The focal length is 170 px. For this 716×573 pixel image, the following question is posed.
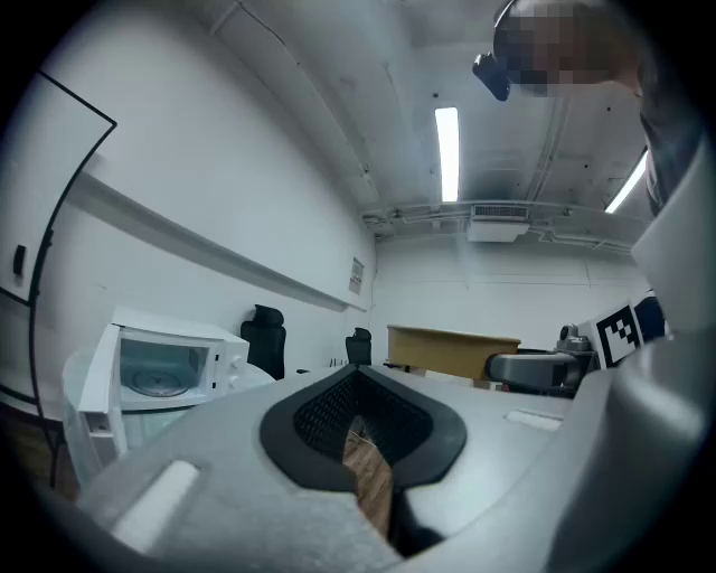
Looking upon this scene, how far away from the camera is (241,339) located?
556 mm

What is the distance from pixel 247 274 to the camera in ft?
4.314

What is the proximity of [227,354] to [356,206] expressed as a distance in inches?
111.32

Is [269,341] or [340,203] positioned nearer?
[269,341]

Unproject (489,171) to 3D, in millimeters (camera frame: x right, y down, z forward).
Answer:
(1828, -1548, 1717)

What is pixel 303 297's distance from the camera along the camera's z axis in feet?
6.368

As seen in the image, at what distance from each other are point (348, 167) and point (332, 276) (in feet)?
5.003

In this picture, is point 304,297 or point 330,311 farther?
point 330,311

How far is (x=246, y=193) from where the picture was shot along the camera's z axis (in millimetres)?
1095

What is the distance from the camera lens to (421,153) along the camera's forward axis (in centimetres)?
179.8

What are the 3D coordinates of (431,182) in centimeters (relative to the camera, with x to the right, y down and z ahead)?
(111.6, -151.6, 219.8)

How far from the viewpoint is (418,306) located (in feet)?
9.849

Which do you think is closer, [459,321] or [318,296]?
[318,296]

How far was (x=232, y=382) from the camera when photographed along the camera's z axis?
466 mm

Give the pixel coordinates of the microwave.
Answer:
(168, 363)

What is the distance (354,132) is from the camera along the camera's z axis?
160.3 centimetres

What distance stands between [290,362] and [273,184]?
1845 millimetres

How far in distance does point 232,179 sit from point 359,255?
7.197ft
